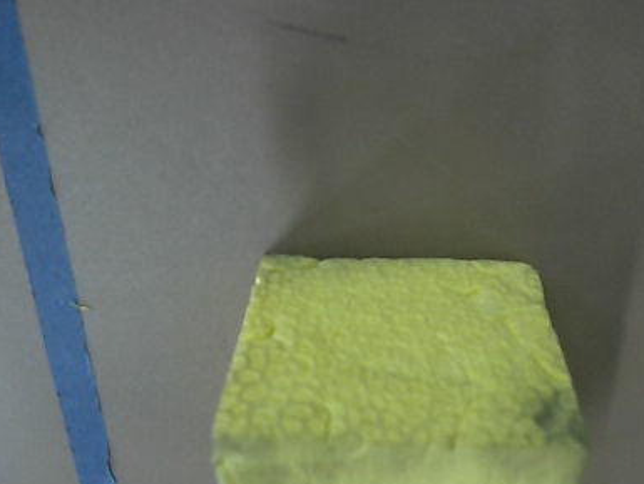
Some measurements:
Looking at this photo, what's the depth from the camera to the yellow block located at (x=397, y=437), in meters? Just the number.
0.119
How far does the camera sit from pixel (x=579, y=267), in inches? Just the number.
6.6
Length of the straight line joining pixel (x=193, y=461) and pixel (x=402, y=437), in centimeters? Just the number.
9.9
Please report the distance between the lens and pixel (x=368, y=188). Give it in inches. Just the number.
6.4
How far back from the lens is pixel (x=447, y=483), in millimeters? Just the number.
121
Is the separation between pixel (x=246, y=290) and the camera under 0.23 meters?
yes
